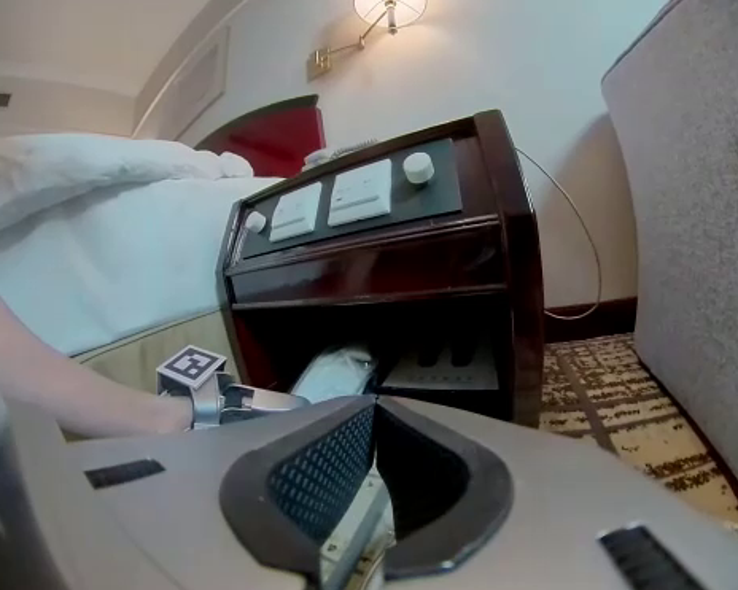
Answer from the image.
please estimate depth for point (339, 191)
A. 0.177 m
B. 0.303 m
B. 0.303 m

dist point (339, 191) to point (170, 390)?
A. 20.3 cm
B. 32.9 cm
B. 32.9 cm

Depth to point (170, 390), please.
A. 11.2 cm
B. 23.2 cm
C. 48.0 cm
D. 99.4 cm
B. 23.2 cm

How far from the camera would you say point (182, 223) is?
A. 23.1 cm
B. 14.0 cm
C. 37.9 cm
C. 37.9 cm

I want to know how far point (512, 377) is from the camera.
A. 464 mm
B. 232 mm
B. 232 mm

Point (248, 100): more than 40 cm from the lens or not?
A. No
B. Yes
B. Yes

